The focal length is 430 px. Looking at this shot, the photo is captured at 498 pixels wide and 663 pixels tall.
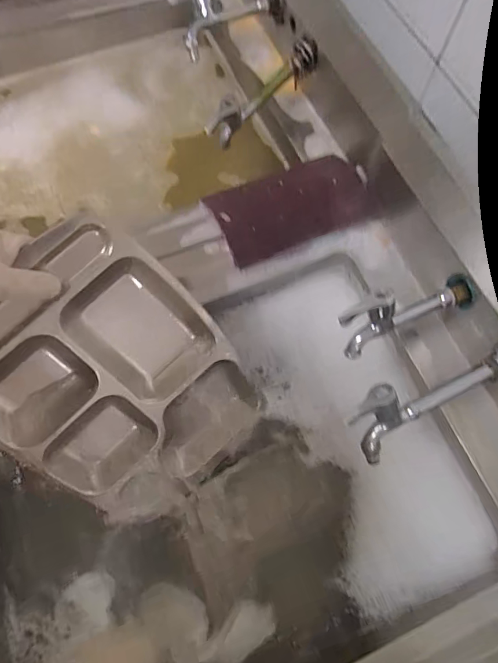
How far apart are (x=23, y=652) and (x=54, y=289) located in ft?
1.380

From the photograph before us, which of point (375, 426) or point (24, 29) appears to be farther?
point (24, 29)

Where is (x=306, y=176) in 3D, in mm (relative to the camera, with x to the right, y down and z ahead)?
(88, -238, 653)

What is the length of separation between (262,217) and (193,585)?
51.0 centimetres

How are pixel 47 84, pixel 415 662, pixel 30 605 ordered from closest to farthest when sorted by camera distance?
1. pixel 415 662
2. pixel 30 605
3. pixel 47 84

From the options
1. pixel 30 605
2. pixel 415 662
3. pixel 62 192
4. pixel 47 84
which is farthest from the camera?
pixel 47 84

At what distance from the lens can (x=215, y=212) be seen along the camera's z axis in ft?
2.039

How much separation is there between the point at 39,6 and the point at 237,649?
106.3 centimetres

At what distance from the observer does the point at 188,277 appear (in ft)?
1.930

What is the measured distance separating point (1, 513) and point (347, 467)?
1.500 feet

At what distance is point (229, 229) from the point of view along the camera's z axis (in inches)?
24.09

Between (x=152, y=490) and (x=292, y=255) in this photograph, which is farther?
(x=292, y=255)

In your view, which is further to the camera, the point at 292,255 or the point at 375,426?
the point at 292,255

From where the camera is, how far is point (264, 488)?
58.0cm

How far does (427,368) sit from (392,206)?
0.237 metres

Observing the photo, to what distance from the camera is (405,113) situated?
52.7 cm

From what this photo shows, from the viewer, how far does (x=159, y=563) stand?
1.820 feet

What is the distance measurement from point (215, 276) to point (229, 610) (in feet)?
1.449

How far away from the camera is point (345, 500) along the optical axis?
1.843 ft

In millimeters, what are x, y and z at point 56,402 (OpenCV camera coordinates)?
(-218, 80, 482)

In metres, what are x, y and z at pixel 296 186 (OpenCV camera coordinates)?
(0.071, -0.219, 0.642)

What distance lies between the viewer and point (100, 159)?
74.2 centimetres

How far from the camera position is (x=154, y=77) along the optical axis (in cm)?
81.2
